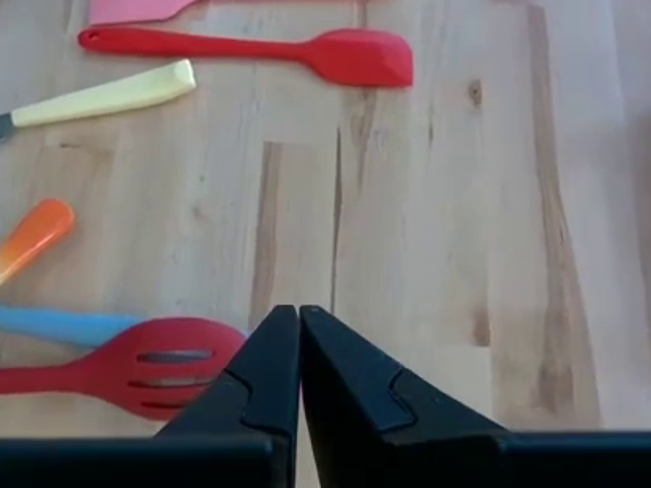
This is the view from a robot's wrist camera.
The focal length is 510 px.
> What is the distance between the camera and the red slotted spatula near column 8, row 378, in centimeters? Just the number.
24
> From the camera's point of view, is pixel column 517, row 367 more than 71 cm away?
no
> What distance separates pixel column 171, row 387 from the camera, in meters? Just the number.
0.24
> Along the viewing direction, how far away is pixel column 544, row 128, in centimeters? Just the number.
33
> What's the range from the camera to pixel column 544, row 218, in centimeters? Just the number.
32
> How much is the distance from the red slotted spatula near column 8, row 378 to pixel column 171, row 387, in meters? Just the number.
0.08
